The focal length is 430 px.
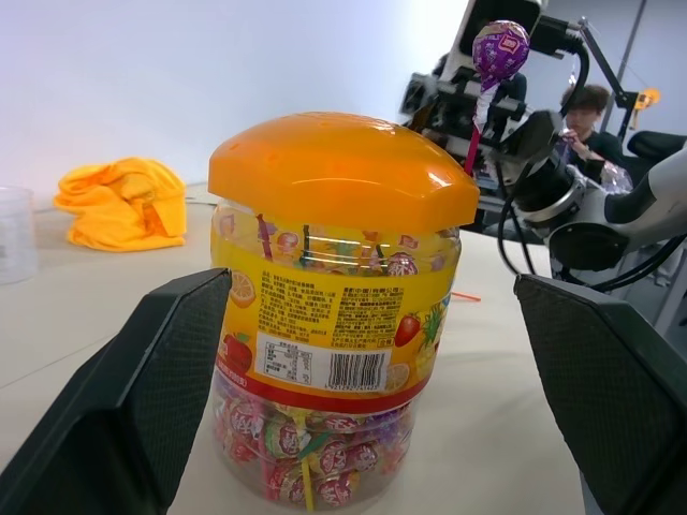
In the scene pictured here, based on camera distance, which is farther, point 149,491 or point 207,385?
point 207,385

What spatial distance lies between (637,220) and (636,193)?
0.082 feet

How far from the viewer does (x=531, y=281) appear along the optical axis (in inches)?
3.83

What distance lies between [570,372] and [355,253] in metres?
0.10

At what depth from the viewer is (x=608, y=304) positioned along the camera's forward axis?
2.89 inches

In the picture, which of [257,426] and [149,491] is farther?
[257,426]

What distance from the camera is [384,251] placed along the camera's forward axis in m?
0.17

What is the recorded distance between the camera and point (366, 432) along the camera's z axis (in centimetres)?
20.0

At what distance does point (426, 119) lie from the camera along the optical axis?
282mm

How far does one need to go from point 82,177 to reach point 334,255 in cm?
51.9

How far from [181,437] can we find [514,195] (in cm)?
36.9

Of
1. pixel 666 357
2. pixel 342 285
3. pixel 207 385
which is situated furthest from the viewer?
pixel 342 285

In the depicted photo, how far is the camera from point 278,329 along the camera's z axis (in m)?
0.17

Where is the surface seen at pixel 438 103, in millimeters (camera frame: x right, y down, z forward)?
(64, -102, 277)

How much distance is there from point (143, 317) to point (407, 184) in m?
0.11

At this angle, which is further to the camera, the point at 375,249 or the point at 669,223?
the point at 669,223

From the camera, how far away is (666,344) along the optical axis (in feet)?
0.21

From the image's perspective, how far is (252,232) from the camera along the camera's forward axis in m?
0.17

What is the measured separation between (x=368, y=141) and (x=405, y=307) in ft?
0.23

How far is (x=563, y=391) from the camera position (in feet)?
0.27

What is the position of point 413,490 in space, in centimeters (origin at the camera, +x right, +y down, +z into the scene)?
(4.3, 13.6, 24.8)

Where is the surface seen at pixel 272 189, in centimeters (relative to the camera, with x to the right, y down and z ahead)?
(-2.5, -2.6, 15.7)

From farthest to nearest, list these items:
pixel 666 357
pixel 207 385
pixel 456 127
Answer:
1. pixel 456 127
2. pixel 207 385
3. pixel 666 357
